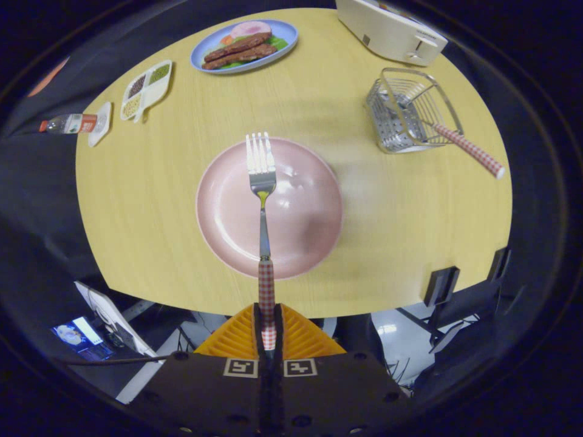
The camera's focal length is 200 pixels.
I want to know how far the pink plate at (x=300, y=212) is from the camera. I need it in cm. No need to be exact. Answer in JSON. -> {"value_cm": 25}
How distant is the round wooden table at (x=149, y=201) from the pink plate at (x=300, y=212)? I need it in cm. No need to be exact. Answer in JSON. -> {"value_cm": 28}
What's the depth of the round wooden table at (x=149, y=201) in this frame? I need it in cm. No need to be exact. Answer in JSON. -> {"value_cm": 30}
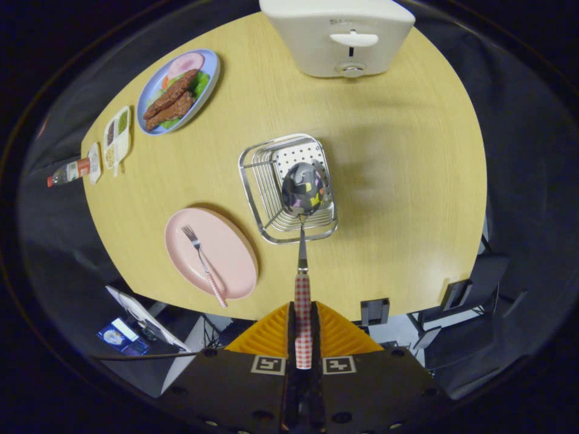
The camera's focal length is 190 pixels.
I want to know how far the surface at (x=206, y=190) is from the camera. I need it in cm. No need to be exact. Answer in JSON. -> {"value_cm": 29}
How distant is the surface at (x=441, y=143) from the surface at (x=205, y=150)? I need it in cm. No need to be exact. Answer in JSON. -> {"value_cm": 35}
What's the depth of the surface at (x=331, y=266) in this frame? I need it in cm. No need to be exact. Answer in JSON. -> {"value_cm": 29}
